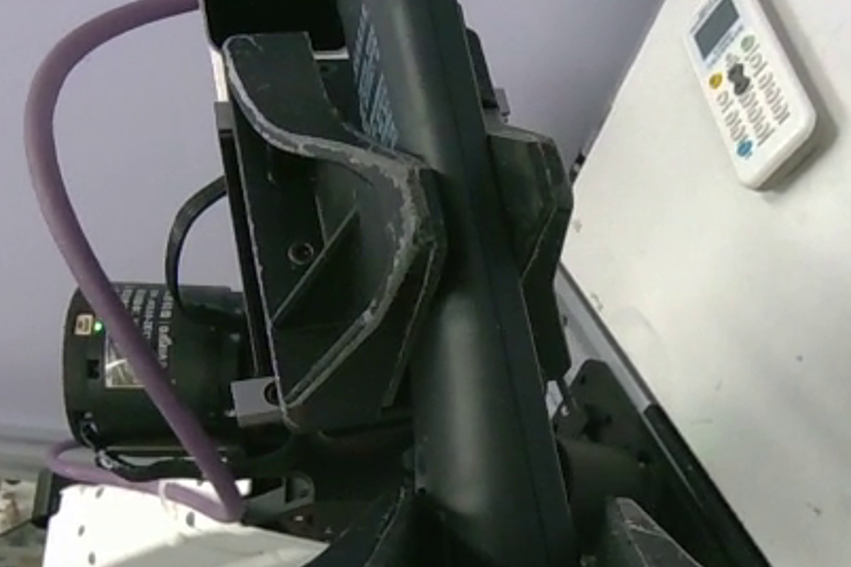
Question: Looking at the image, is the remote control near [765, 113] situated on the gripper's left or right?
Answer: right

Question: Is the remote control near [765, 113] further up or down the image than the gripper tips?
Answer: up

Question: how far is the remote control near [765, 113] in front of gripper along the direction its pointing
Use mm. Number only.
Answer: 290

